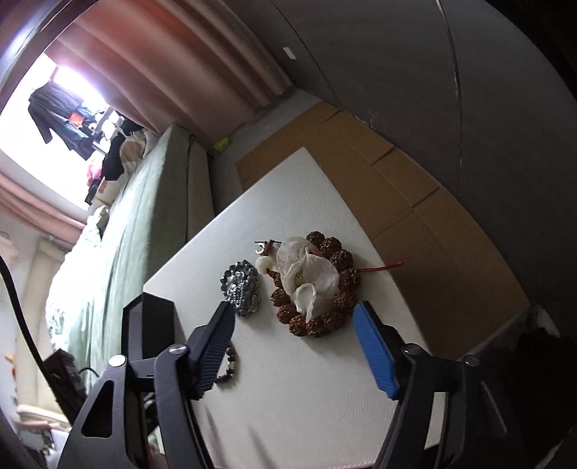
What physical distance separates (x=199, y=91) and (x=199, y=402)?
1.581 metres

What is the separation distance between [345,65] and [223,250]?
74.3 cm

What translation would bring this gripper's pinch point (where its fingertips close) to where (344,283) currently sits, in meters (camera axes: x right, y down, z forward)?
(0.040, -0.010, 0.038)

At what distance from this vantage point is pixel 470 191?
43.5cm

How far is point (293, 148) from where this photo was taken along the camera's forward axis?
1041 mm

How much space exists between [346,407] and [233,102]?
5.291ft

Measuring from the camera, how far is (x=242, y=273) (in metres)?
0.249

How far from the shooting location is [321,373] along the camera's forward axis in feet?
0.550

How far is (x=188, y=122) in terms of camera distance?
4.115ft

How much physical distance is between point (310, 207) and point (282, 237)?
45 millimetres

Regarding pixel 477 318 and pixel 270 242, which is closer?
pixel 270 242

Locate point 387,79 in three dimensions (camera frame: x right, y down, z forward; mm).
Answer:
(262, -464, 436)

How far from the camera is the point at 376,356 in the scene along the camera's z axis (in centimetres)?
8.0

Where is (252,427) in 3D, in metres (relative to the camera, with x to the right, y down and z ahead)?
(-0.040, 0.184, 0.173)

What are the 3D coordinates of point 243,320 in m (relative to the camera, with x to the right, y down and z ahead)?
(-0.054, 0.080, 0.236)

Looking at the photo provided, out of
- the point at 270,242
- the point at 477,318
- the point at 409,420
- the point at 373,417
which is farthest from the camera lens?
the point at 477,318

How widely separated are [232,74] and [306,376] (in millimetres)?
1593

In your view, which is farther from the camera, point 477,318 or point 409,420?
point 477,318

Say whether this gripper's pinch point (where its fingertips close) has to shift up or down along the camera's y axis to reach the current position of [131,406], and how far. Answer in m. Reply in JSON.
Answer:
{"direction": "down", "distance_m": 0.017}

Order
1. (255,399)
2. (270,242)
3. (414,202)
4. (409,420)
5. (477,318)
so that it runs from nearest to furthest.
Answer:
(409,420)
(255,399)
(270,242)
(477,318)
(414,202)

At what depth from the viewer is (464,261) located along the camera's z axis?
1.534ft

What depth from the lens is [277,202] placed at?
0.900 ft

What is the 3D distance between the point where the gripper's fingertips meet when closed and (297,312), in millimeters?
67

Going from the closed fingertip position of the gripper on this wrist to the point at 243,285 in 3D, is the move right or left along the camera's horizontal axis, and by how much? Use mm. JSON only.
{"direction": "left", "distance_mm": 52}

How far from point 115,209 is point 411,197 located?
170.8 centimetres

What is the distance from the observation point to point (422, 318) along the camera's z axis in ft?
1.582

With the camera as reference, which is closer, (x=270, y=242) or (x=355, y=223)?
(x=355, y=223)
